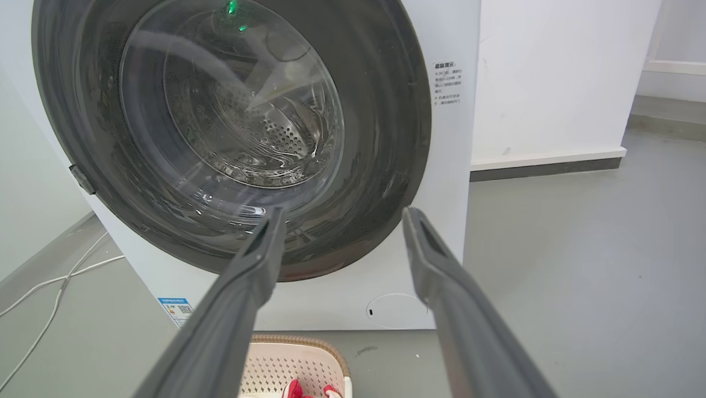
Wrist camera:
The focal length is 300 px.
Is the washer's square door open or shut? The door is round, not square, and it looks shut.
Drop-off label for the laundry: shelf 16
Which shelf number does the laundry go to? The laundry goes to shelf 16.
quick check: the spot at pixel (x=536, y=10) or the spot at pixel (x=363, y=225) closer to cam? Pretty sure it's the spot at pixel (x=363, y=225).
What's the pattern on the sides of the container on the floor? It's covered in rows of small holes.
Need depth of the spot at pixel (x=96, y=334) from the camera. The spot at pixel (x=96, y=334) sits about 732 millimeters away.
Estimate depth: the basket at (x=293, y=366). The basket at (x=293, y=366) sits about 506 millimeters away.
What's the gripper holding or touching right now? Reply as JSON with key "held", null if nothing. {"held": null}
